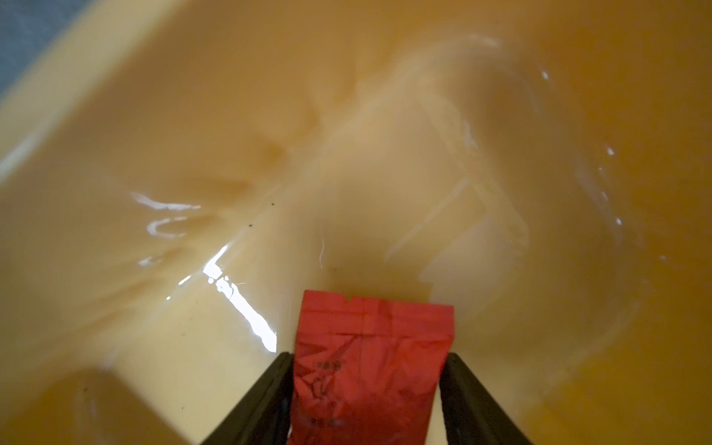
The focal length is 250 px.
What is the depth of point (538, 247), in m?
0.10
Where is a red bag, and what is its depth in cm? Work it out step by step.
Pixel: (372, 346)
Opposite edges: (294, 367), (437, 382)
Size in the image = sqrt((437 - 294)^2 + (382 - 367)^2) = 144 px
Actual size: about 4.5 cm
Distance from the camera = focal length * actual size / size in the image = 250 * 4.5 / 144 = 7.8 cm
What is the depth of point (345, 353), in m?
0.08
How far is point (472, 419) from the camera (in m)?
0.07
